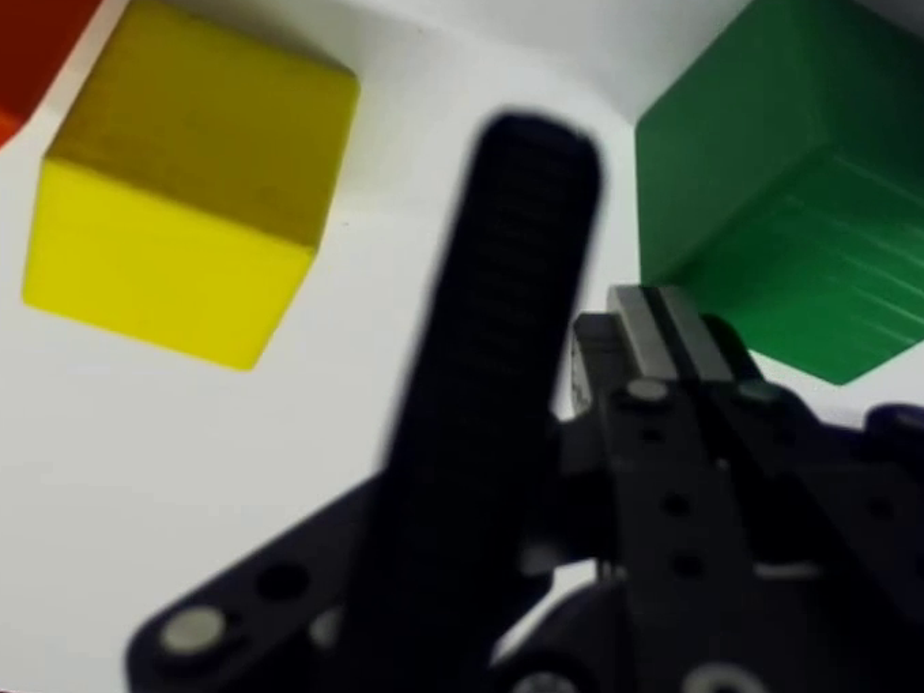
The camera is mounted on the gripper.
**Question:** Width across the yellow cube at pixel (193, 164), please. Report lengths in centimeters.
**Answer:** 4.9 cm, roughly.

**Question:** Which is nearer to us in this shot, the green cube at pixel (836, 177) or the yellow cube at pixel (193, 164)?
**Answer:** The nearer one is the green cube.

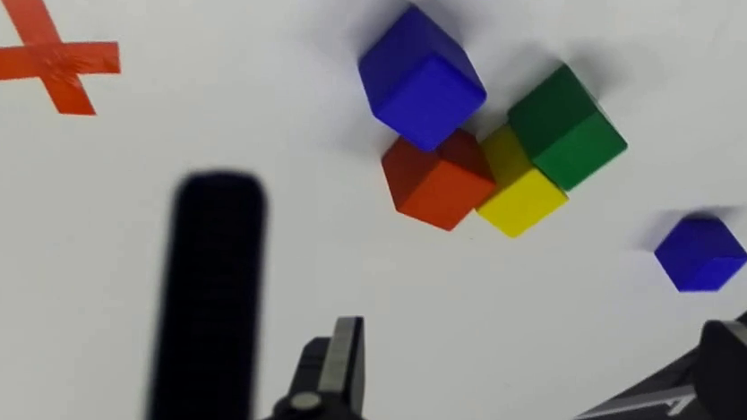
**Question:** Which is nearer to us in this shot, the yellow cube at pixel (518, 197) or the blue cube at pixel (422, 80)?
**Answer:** The nearer one is the blue cube.

